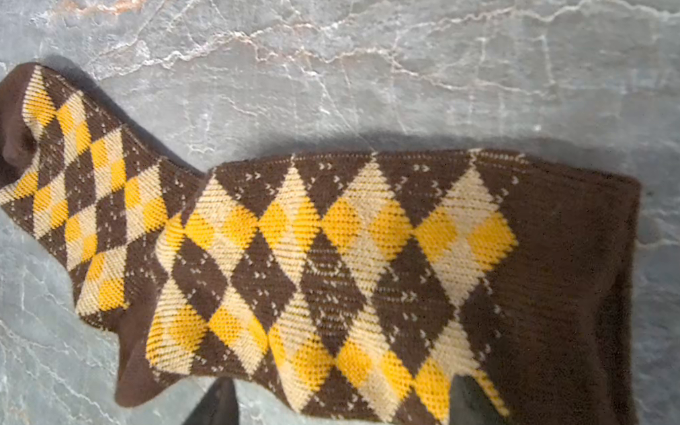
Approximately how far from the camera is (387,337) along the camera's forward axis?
13.7 centimetres

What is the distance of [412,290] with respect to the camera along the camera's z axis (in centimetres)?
13.1

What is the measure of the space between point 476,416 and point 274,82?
11.7 centimetres

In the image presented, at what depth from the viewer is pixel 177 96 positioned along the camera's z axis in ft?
0.607

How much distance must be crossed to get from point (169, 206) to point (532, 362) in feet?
0.452

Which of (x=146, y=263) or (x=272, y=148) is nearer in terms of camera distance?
(x=272, y=148)

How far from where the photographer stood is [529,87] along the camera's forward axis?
0.119 meters

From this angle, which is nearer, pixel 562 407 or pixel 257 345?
pixel 562 407

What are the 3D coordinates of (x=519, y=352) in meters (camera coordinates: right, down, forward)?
(0.045, 0.032, 0.119)

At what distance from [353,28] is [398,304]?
8.2 centimetres

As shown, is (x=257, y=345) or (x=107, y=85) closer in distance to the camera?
(x=257, y=345)

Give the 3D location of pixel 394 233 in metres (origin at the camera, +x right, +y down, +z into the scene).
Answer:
(0.016, 0.005, 0.131)

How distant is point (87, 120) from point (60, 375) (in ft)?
0.405

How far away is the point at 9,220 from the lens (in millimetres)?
258

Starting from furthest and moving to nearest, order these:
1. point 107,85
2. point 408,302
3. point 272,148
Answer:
point 107,85, point 272,148, point 408,302

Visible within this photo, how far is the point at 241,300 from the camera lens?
0.163 meters

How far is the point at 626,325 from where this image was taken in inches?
4.46

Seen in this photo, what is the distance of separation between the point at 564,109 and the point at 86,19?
0.215m

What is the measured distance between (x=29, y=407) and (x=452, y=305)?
0.247 meters

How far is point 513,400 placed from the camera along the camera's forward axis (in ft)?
0.394

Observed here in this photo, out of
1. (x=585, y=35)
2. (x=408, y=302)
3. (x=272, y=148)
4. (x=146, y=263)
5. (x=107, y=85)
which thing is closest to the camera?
(x=585, y=35)

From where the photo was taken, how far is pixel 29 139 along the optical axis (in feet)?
0.737

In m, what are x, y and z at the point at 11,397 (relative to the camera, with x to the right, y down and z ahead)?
(-0.183, 0.094, 0.267)
